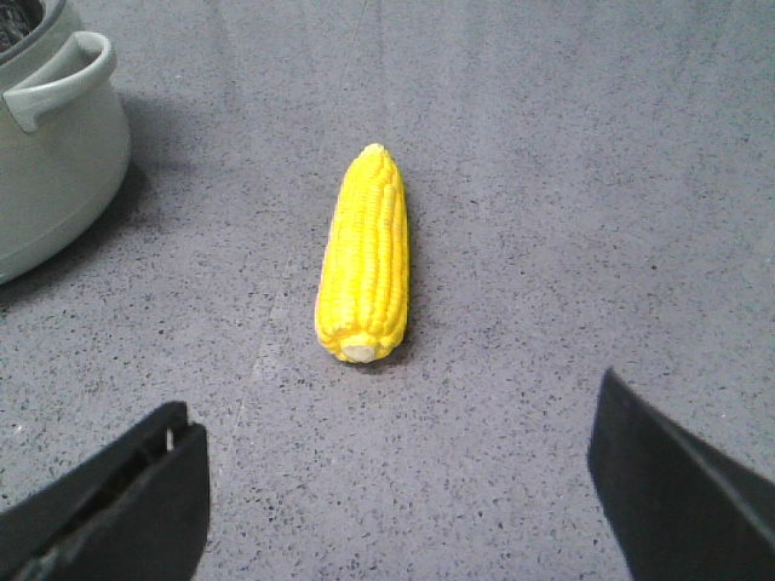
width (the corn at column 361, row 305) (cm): 5
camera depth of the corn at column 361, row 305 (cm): 31
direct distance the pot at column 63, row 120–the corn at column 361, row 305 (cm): 21
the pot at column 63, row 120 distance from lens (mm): 348
